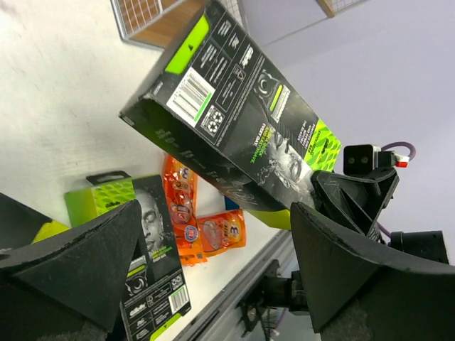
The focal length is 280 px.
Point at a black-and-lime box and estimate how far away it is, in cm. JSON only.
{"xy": [214, 103], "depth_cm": 18.4}
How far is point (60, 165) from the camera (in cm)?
30.3
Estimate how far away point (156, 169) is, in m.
0.424
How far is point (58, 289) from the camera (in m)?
0.076
